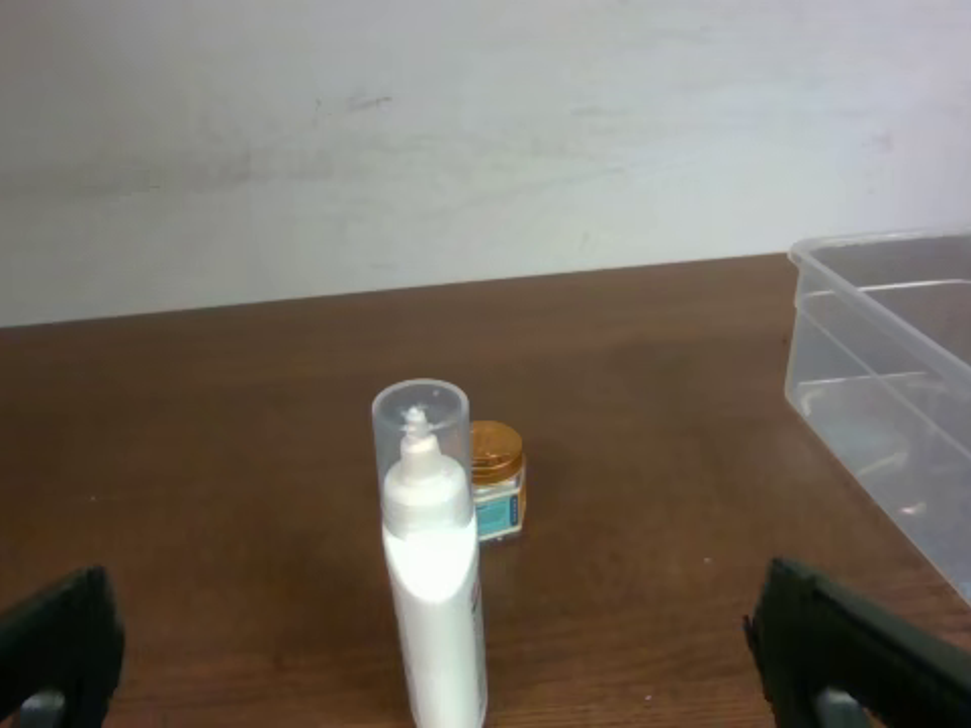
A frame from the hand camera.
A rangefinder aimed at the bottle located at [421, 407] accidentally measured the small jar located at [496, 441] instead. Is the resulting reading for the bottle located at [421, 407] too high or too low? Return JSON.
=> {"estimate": "too high"}
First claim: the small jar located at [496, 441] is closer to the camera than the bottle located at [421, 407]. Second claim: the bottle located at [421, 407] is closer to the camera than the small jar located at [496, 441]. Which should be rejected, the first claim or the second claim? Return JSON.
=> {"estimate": "the first claim"}
